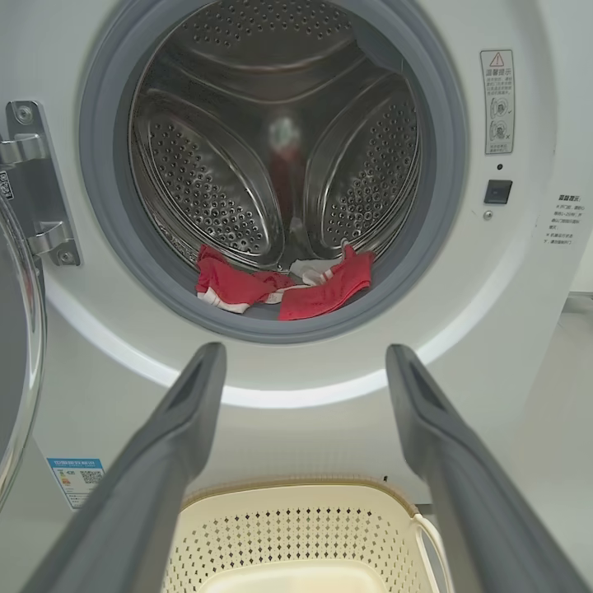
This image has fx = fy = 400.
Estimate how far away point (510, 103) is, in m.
0.312
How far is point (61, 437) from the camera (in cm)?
46.4
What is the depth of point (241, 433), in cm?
47.3
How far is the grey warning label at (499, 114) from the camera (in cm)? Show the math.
True size ≈ 7.7 cm
Endpoints: (496, 50), (502, 154)
Size in pixels = √((502 - 496)² + (154 - 50)²) = 104 px
Depth = focal length × true size / size in pixels = 400 × 7.7 / 104 = 29.6 cm
